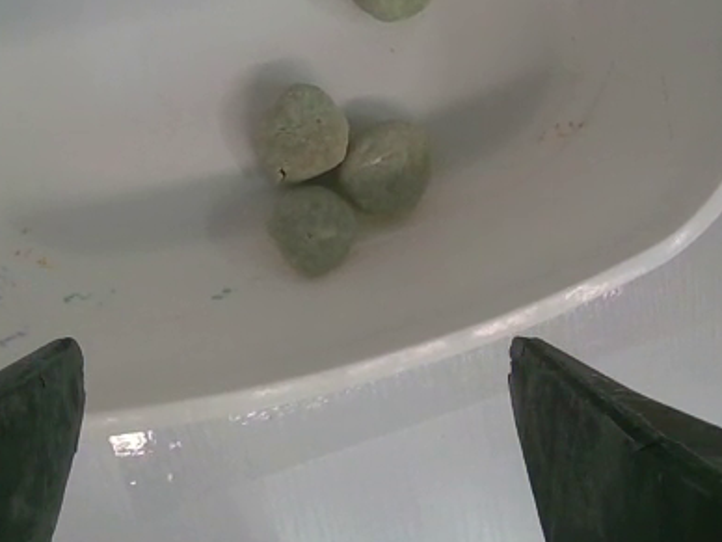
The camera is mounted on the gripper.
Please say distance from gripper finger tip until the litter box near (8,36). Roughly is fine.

153 millimetres

